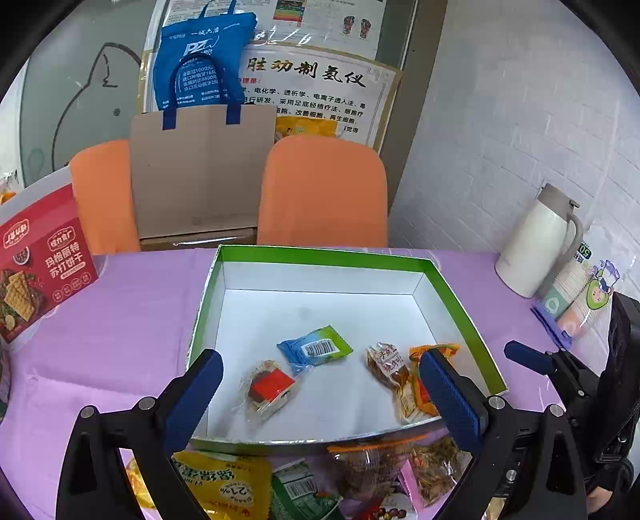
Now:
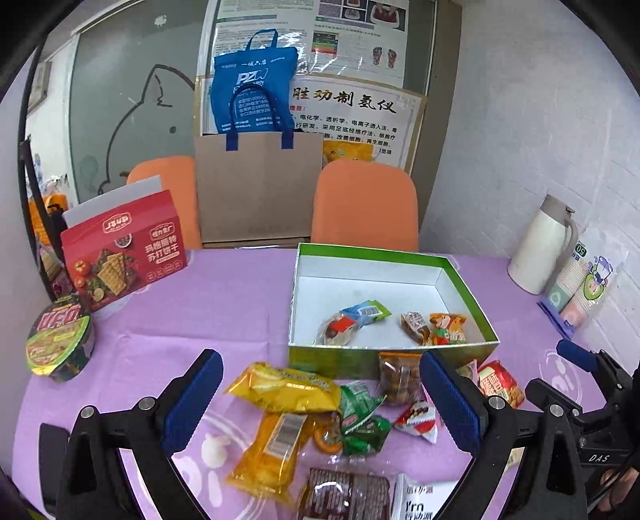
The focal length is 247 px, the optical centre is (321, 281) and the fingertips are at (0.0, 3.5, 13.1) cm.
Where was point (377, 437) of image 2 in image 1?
out of view
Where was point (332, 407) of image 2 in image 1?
out of view
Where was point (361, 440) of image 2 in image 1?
out of view
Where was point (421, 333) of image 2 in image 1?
[396, 380]
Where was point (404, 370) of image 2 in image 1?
[367, 467]
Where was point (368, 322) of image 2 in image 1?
[319, 363]
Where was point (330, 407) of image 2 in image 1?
out of view
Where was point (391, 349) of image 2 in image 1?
[346, 439]
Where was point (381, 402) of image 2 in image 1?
[334, 506]
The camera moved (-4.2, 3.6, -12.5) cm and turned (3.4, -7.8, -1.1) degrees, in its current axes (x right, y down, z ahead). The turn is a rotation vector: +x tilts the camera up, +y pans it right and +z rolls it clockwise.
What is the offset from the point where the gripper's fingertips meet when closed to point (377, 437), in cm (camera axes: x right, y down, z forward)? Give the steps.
In image 1: out of view, so can't triangulate
Depth by eye ~ 20.1 cm
Right of the camera ~ 5.4 cm
Down from the camera ~ 15.2 cm
Offset = (right, down, depth) - fingertips = (5.4, 15.2, 20.1) - (0.0, 3.5, 13.1) = (5.4, 11.7, 7.0) cm
Is that point where the fingertips would close? no
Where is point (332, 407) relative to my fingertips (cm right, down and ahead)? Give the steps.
In image 1: out of view, so can't triangulate
Depth by eye ~ 19.7 cm
Right of the camera ~ 1.0 cm
Down from the camera ~ 11.1 cm
Offset = (right, down, depth) - fingertips = (1.0, 11.1, 19.7) - (0.0, 3.5, 13.1) = (1.0, 7.6, 6.6) cm
Is that point where the fingertips would close? no
